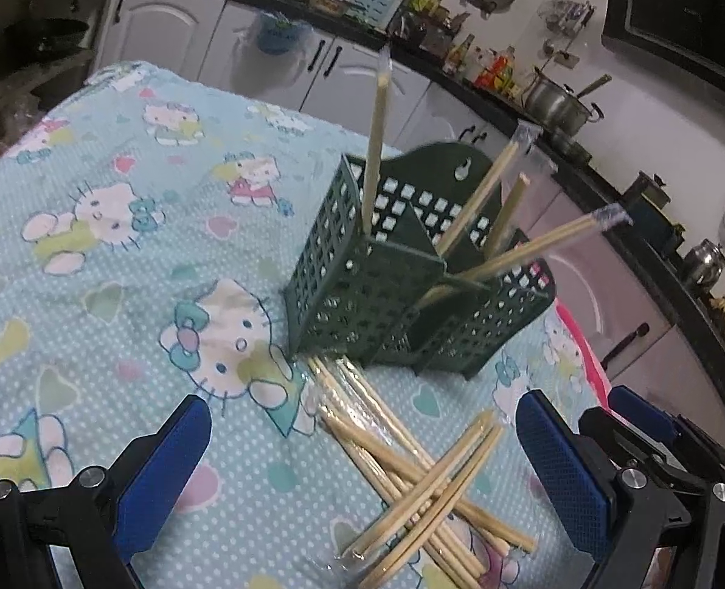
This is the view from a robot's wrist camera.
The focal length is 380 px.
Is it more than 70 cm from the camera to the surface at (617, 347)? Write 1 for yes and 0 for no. 0
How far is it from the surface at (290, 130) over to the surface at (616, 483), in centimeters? 57.4 cm
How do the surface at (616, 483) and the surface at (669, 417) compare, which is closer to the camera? the surface at (616, 483)
